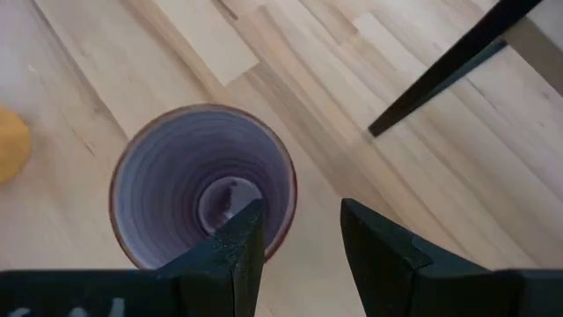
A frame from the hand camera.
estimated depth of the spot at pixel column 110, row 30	27.0 centimetres.
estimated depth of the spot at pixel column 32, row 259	21.8 centimetres.
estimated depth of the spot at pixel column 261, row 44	26.9 centimetres.
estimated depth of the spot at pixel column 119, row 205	12.7 centimetres.
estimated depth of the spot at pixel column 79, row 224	22.5 centimetres.
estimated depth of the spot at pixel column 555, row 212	23.2 centimetres.
